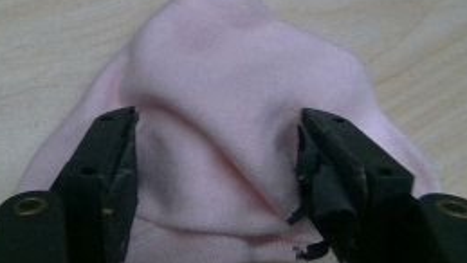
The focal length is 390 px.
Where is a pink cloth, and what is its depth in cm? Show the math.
Pixel: (219, 71)
Edges: (133, 39), (278, 260)
Span in pixels = √((278 - 133)² + (260 - 39)²) = 264 px
Actual span ≈ 6.9 cm
Depth = focal length · actual span / span in pixels = 390 · 6.9 / 264 = 10.2 cm
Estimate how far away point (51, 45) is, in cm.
12.4
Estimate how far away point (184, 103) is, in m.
0.096
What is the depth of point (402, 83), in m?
0.128
